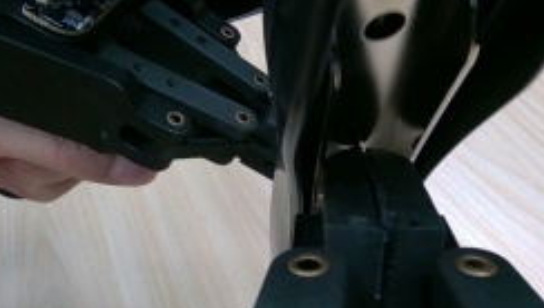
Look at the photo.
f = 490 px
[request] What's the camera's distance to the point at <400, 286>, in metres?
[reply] Roughly 0.078 m
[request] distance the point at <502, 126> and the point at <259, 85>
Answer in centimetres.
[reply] Roughly 25.0 cm
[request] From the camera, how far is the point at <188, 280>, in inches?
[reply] Roughly 11.4 in
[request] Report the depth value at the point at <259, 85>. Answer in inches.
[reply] Roughly 6.5 in
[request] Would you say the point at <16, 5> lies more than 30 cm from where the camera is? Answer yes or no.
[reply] No
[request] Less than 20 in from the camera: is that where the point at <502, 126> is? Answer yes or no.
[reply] Yes
